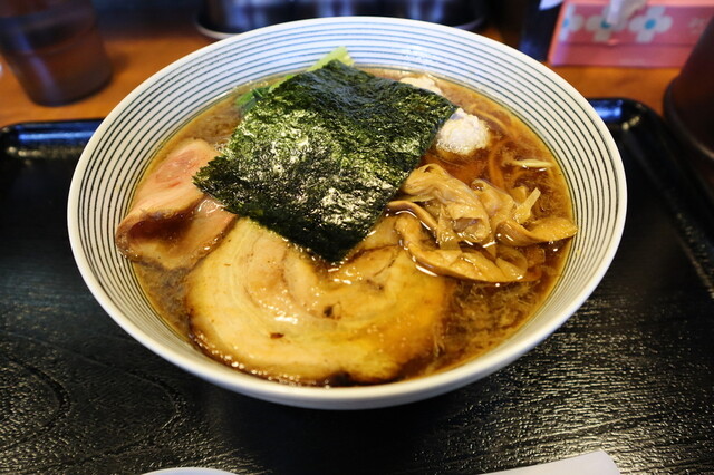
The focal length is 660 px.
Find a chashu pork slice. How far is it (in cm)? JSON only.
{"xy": [316, 309], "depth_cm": 22.9}
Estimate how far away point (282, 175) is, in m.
0.254
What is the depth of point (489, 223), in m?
0.250
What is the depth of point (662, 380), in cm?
25.1
